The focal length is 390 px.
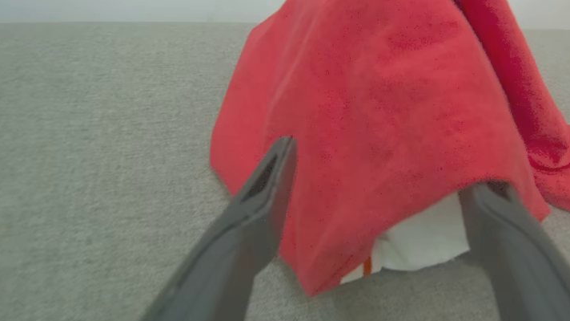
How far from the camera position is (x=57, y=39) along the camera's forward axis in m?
0.279

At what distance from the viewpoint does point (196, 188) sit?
0.192 m

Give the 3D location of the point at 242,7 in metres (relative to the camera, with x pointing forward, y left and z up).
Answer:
(0.500, 0.052, 0.195)

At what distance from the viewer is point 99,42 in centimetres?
28.3

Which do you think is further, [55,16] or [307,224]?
[55,16]

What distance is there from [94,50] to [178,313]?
250mm

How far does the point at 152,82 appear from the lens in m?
0.251

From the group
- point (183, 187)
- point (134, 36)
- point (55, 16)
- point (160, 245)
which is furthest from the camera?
point (55, 16)

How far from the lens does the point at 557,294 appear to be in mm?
57

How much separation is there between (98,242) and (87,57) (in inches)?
5.78

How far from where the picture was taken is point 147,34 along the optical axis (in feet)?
0.988

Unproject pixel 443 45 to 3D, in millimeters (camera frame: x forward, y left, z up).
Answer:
(110, -49, 36)

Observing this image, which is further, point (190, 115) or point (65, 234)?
point (190, 115)

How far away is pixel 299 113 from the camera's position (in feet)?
0.492

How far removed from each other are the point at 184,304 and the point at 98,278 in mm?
104

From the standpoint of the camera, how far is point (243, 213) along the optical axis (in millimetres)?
88

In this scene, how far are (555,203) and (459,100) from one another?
15.1 cm
